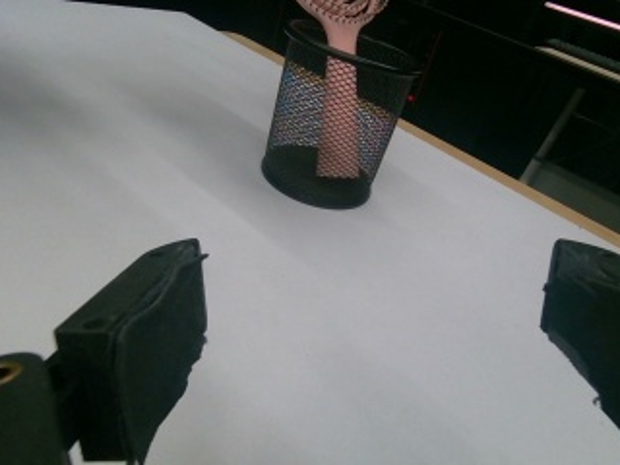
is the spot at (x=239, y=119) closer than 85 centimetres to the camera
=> yep
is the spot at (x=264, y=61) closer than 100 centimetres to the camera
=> yep
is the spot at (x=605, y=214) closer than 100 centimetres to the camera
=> nope
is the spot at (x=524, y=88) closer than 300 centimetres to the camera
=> yep
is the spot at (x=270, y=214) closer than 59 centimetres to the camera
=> yep
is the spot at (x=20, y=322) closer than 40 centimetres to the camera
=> yep
